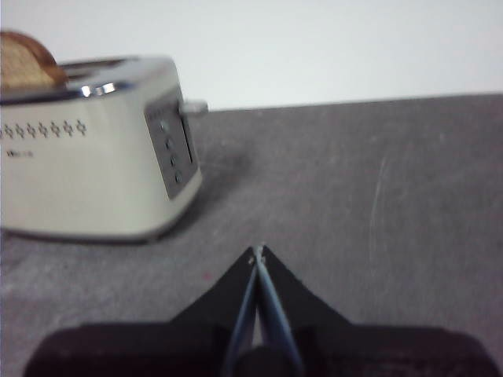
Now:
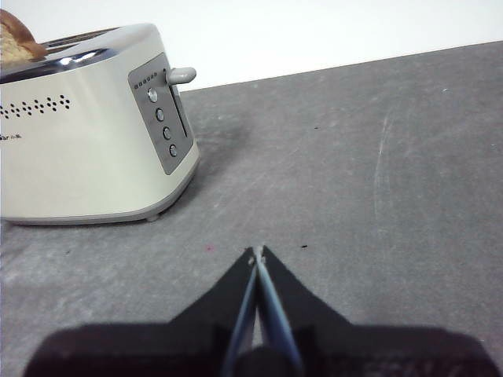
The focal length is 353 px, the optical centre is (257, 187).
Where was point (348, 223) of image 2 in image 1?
[343, 262]
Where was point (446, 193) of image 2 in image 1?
[438, 240]
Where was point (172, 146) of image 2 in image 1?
[178, 172]
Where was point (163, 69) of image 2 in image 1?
[177, 101]
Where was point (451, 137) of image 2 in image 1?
[445, 185]
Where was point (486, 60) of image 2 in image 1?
[482, 110]
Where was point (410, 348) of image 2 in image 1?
on the gripper
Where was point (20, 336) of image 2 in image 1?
[14, 351]
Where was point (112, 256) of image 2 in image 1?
[110, 276]
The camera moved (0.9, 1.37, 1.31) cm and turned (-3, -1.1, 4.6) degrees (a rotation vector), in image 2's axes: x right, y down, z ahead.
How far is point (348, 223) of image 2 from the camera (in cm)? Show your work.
In image 1: (343, 262)
Lens distortion: small
Corrected for the turn = (343, 262) rotated by (3, 1.1, -4.6) degrees = (354, 236)
Disparity in y = 236 - 223 = 13 px
Pixels from centre = 236 - 187 = 49 px
Depth = (focal length * move down - pixels from centre * move ahead) / disparity = (353 * 1.37 - 49 * 1.31) / 13 = (483.61 - 64.19) / 13 = 419.42 / 13 = 32.3 cm
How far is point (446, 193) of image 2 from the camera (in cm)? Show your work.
In image 1: (438, 240)
Lens distortion: small
Corrected for the turn = (438, 240) rotated by (3, 1.1, -4.6) degrees = (449, 207)
Disparity in y = 207 - 193 = 14 px
Pixels from centre = 207 - 187 = 20 px
Depth = (focal length * move down - pixels from centre * move ahead) / disparity = (353 * 1.37 - 20 * 1.31) / 14 = (483.61 - 26.2) / 14 = 457.41 / 14 = 32.7 cm
